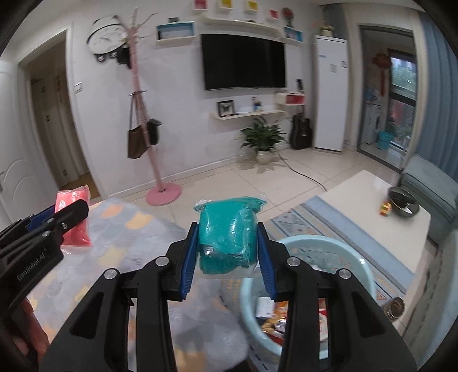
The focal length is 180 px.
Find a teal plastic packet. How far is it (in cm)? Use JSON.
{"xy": [226, 237], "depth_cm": 9.7}
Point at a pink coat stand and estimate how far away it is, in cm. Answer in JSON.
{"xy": [160, 183], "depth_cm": 163.4}
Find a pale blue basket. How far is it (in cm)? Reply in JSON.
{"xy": [312, 243], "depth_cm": 34.9}
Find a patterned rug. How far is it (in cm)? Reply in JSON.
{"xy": [329, 229], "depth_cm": 66.3}
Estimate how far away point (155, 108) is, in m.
1.479
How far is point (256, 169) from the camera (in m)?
1.966
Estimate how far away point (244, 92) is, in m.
1.791
